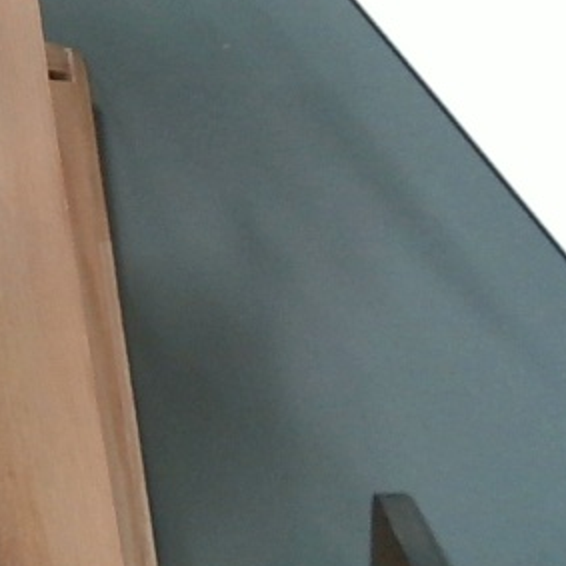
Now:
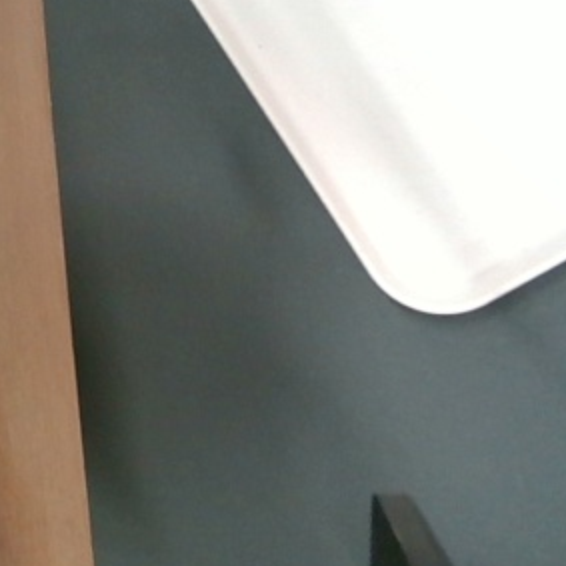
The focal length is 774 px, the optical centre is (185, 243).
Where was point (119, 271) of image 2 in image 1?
[309, 331]
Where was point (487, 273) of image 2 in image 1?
out of view
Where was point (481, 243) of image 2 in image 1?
out of view
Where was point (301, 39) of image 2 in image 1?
[512, 74]
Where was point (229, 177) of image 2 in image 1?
[434, 224]
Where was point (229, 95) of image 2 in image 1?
[429, 138]
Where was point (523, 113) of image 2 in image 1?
out of view
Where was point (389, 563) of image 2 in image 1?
on the gripper
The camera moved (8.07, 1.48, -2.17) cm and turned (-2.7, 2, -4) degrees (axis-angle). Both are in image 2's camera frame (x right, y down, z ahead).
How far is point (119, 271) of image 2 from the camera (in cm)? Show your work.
Same point in image 1: (309, 331)
Lens distortion: small
With the camera's turn undone = (309, 331) rotated by (2.7, -2, 4) degrees = (276, 301)
Shift in x = 276 - 119 = 157 px
Pixels from centre = 276 - 185 = 91 px
Depth = (focal length · move right - pixels from centre · move ahead) / shift = (774 · 8.07 - 91 · (-2.17)) / 157 = (6246.18 - (-197.47)) / 157 = 6443.65 / 157 = 41.0 cm
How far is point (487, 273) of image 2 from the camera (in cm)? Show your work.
Same point in image 1: out of view, so can't triangulate
Depth ≈ 32.8 cm
